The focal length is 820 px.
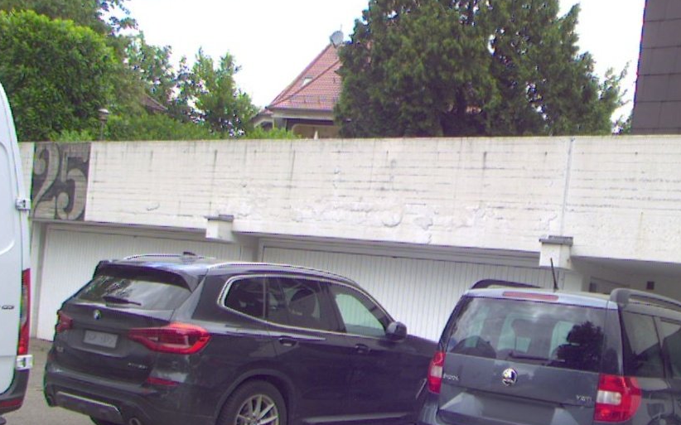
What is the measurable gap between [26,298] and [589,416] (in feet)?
12.5

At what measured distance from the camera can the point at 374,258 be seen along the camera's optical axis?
11548 millimetres

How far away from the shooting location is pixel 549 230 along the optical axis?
30.5 ft

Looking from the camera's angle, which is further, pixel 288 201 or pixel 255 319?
pixel 288 201

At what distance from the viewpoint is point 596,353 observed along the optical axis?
16.0 feet

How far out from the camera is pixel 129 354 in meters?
6.29

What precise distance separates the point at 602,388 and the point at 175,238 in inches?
404

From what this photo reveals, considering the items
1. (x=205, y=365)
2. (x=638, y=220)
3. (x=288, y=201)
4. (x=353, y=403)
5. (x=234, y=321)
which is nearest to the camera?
(x=205, y=365)

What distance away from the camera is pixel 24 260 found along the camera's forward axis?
18.9ft

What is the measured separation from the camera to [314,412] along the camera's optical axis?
7.22 m

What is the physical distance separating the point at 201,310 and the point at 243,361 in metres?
0.50

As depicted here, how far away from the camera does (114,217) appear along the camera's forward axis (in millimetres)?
14158

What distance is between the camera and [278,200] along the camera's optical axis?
1197 cm

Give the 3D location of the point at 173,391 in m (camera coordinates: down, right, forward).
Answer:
(1.28, -1.23, 6.15)

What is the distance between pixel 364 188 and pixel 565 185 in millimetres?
2860

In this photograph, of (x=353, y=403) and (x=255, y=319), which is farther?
(x=353, y=403)

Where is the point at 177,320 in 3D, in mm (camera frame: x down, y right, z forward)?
(789, -1216, 6336)

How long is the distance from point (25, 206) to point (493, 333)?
330 centimetres

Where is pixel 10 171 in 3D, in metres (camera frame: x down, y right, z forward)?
(-0.23, -2.13, 5.77)

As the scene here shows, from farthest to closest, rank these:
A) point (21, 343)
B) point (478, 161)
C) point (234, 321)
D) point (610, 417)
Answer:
point (478, 161), point (234, 321), point (21, 343), point (610, 417)

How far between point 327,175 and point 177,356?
18.5ft

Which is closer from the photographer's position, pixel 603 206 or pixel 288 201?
pixel 603 206

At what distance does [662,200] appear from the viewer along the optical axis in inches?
336
